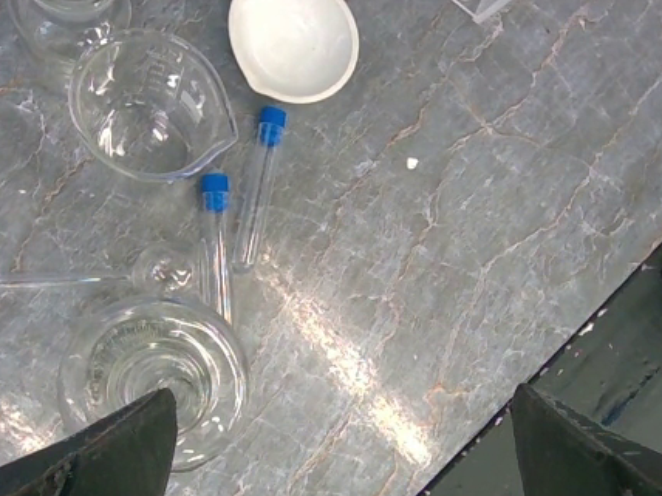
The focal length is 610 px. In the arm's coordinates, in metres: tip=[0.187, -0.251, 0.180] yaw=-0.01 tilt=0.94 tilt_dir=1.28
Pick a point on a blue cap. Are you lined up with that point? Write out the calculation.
Blue cap: at (271, 116)
Where the gripper would land if it went straight down: (231, 368)
Error right in the picture ≈ 0.018 m
Error up in the picture ≈ 0.126 m
Picture right, in the arm's axes = (cos(yaw), sin(yaw)) = (cos(-0.01), sin(-0.01)) = (1.000, -0.010)
Picture up, in the arm's axes = (-sin(yaw), cos(yaw)) = (0.010, 1.000)
Move = error right × picture right + error up × picture up = 0.018 × (1.000, -0.010) + 0.126 × (0.010, 1.000) = (0.019, 0.126) m
Target = tip + move = (0.187, -0.251) + (0.019, 0.126) = (0.206, -0.125) m
Length of the move = √(0.019² + 0.126²) = 0.127 m
Lined up (within 0.02 m)? 0.127 ≥ 0.02, so no
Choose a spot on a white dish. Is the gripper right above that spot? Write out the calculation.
White dish: at (291, 27)
Where the gripper would land if it went straight down: (231, 368)
Error right in the picture ≈ 0.026 m
Error up in the picture ≈ 0.170 m
Picture right, in the arm's axes = (cos(yaw), sin(yaw)) = (cos(-0.01), sin(-0.01)) = (1.000, -0.010)
Picture up, in the arm's axes = (-sin(yaw), cos(yaw)) = (0.010, 1.000)
Move = error right × picture right + error up × picture up = 0.026 × (1.000, -0.010) + 0.170 × (0.010, 1.000) = (0.028, 0.170) m
Target = tip + move = (0.187, -0.251) + (0.028, 0.170) = (0.215, -0.081) m
Length of the move = √(0.028² + 0.170²) = 0.172 m
Lined up (within 0.02 m)? 0.172 ≥ 0.02, so no
